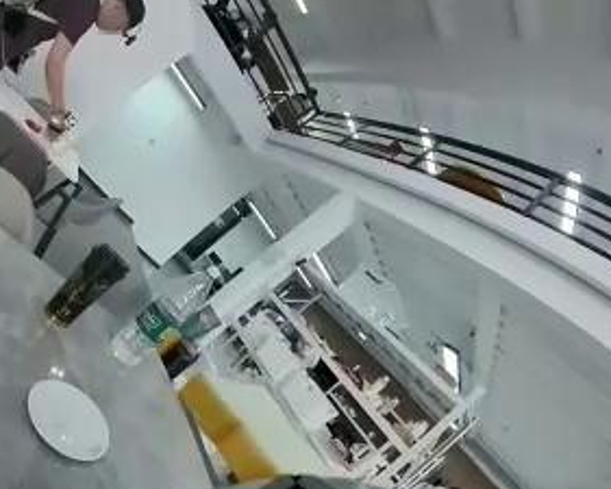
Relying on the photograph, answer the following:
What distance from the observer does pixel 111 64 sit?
2.397m

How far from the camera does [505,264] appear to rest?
2.014 meters

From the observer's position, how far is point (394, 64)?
5324mm

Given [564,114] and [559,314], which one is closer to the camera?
[559,314]

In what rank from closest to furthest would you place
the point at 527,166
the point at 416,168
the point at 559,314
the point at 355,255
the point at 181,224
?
1. the point at 559,314
2. the point at 527,166
3. the point at 416,168
4. the point at 355,255
5. the point at 181,224

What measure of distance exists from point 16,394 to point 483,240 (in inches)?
99.41

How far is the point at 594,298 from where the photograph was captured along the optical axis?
1.583m

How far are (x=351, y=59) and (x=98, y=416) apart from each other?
6758 mm

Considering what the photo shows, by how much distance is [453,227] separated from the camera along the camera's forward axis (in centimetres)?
240.2

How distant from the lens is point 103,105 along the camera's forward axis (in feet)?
8.224

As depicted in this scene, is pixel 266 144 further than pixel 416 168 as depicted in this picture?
Yes

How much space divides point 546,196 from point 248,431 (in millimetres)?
3050

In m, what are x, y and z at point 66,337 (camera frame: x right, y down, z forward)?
(-0.483, 0.170, 0.546)

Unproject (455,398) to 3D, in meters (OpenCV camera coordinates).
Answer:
(0.859, 0.835, 1.610)

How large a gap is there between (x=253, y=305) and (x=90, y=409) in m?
2.720

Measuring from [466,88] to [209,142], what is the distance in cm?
407.2

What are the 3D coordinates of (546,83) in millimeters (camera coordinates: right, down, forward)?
(3014, -2161, 3598)

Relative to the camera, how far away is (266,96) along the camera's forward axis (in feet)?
16.373

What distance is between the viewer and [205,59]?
13.235 ft

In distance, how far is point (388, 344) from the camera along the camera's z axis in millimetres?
2134

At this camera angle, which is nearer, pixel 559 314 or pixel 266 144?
pixel 559 314

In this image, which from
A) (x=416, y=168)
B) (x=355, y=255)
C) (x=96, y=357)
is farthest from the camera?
(x=355, y=255)

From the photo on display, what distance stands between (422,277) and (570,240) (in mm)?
1913
